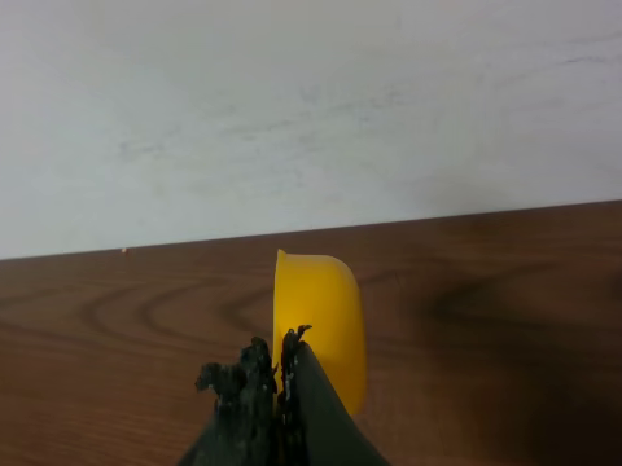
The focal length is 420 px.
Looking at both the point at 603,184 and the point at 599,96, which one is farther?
the point at 603,184

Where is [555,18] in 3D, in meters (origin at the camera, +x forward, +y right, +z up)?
(0.301, 0.165, 0.146)

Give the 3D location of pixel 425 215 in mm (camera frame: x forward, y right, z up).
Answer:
(442, 115, 18)

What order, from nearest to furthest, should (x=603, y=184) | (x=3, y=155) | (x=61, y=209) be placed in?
(x=603, y=184)
(x=3, y=155)
(x=61, y=209)

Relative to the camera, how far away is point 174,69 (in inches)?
14.01

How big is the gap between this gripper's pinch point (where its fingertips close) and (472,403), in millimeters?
267

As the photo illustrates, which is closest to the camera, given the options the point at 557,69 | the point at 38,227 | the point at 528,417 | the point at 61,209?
the point at 528,417

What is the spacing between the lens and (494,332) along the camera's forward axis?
13.61 inches

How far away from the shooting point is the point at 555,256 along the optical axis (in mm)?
378

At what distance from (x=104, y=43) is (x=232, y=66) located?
4.56 inches

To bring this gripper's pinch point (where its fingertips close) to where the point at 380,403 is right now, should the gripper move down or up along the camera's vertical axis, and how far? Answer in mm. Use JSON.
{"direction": "down", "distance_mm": 96}

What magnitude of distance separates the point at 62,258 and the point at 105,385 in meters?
0.263

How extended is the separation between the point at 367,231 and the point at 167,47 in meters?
0.263

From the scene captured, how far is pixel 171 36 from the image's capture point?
33.6cm

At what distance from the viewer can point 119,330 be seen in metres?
0.452

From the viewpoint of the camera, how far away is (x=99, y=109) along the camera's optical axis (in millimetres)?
393

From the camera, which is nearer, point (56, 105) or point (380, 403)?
point (380, 403)

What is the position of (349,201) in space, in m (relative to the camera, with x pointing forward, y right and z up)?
(0.440, 0.038, 0.033)

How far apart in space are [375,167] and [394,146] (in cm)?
2.8

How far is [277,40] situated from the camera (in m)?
0.330

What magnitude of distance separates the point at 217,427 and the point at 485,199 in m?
0.402

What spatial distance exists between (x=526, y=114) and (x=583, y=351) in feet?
0.602

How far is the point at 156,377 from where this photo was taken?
39.7 centimetres

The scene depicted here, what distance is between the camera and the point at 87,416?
0.386m

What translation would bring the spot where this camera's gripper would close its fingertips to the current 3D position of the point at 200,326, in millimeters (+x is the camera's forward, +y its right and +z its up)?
(332, -105, -63)

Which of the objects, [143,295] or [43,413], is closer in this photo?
[43,413]

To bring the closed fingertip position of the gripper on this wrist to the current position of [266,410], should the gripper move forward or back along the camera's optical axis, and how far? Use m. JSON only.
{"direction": "back", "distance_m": 0.024}
